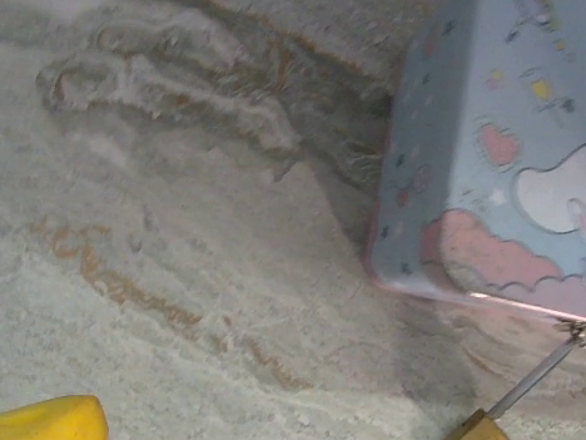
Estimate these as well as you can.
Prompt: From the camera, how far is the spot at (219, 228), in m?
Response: Around 0.208 metres.

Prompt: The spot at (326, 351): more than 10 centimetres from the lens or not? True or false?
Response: true

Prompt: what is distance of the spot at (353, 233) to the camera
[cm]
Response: I'd say 22.0 centimetres.

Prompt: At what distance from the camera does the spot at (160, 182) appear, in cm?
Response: The depth is 20.5 centimetres.

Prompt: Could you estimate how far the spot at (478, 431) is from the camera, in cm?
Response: Roughly 20.2 centimetres.

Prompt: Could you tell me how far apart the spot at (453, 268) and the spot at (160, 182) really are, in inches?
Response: Around 4.8 inches, point to point.

